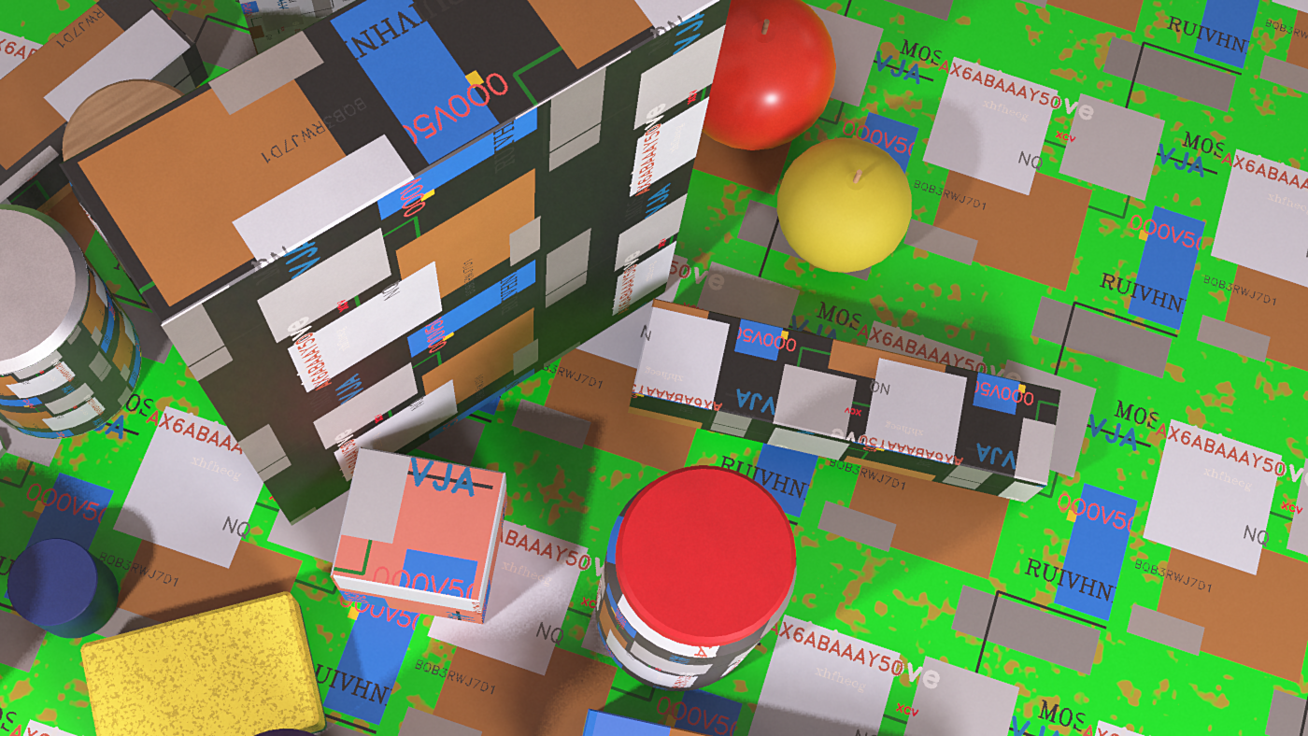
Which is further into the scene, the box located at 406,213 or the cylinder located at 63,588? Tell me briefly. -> Looks like the cylinder.
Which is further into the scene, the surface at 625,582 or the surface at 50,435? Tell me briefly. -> Looks like the surface at 50,435.
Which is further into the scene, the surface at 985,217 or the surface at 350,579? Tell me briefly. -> Looks like the surface at 985,217.
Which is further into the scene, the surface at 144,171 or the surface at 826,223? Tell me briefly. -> Looks like the surface at 826,223.
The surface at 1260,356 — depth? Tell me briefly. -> 0.842 metres or so.
